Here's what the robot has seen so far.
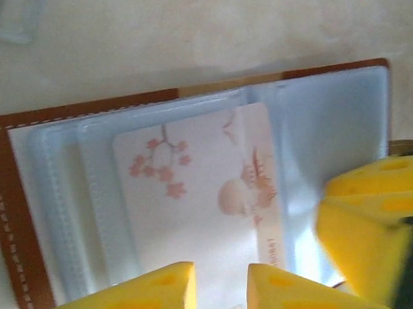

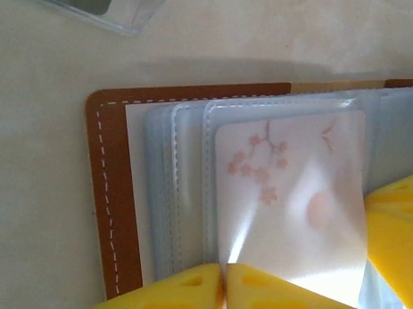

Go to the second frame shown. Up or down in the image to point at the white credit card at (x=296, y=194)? Up
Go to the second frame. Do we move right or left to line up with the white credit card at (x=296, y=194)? Right
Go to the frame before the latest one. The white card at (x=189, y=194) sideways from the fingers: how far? Left: 10 millimetres
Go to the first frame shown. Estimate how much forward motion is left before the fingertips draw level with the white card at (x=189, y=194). About 26 millimetres
